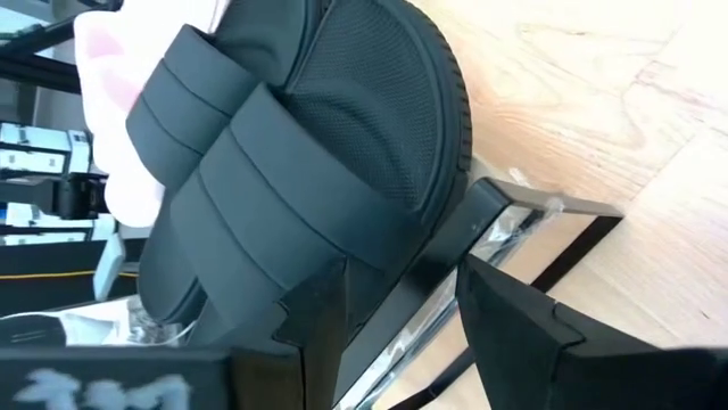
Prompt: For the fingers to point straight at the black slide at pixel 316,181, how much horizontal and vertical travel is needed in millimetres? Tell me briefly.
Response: Jog 28 mm to the left and 18 mm up.

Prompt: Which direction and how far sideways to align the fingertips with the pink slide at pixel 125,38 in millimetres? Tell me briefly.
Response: 228 mm to the left, roughly.

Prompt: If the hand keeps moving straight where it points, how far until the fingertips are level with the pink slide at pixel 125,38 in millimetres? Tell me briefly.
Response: Approx. 264 mm.

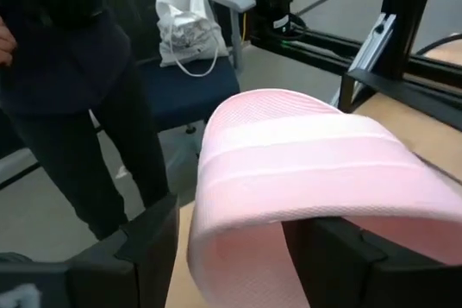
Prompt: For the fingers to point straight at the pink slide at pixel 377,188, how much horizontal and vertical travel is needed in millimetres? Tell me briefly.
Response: Jog 41 mm to the right and 18 mm up.

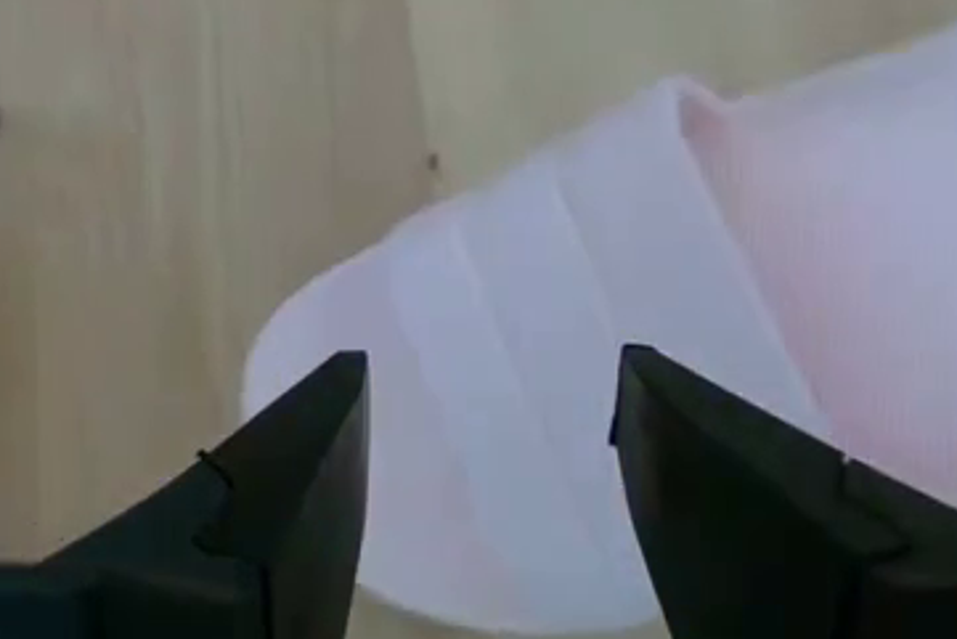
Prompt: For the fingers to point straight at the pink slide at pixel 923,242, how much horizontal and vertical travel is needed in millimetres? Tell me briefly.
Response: Jog 84 mm to the right and 1 mm up.

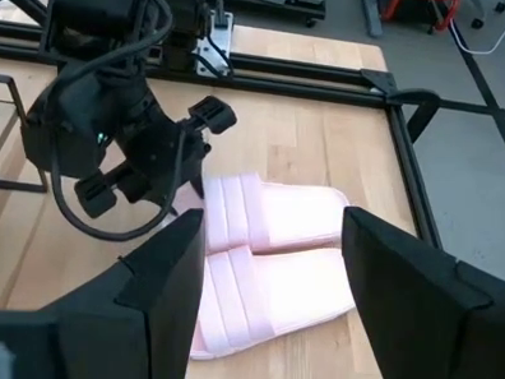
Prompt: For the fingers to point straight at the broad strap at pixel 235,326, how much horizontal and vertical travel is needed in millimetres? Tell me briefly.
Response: Jog 9 mm to the left and 243 mm down.

